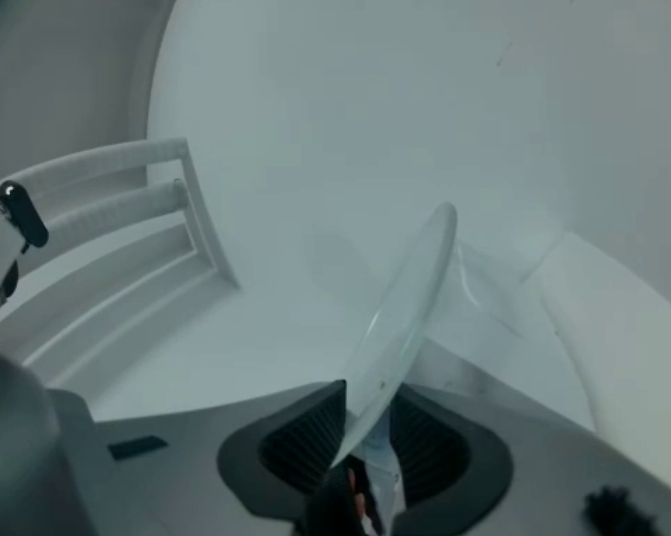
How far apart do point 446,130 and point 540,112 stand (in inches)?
7.81

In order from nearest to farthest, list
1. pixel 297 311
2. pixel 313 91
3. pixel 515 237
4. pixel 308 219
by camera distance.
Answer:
1. pixel 515 237
2. pixel 313 91
3. pixel 308 219
4. pixel 297 311

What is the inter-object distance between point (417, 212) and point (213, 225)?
817 millimetres

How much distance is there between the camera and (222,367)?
0.670 metres

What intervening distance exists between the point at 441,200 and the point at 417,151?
0.118 meters

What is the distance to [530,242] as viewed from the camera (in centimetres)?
34.3

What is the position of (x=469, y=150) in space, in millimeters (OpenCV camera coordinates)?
(260, -245, 345)

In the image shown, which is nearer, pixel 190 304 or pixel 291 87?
pixel 291 87

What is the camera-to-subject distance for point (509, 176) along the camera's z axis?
32.2 centimetres

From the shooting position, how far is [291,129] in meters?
0.516

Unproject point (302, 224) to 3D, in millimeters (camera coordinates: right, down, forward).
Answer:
(-98, -130, 626)

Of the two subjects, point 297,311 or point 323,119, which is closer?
point 323,119

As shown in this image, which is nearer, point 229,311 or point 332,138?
point 332,138

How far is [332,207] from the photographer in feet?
1.822

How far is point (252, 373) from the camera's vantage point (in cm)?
68.7

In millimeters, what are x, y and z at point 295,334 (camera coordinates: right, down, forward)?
(-174, 280, 882)

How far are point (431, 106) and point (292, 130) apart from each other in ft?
1.148

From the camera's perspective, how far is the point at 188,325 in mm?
744

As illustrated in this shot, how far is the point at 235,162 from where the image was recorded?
2.163 feet

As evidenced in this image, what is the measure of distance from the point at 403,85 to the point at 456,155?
18.8cm

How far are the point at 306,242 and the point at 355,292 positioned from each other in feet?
0.697

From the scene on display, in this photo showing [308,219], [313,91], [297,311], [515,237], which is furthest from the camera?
[297,311]

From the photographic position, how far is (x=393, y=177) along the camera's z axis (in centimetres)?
44.6
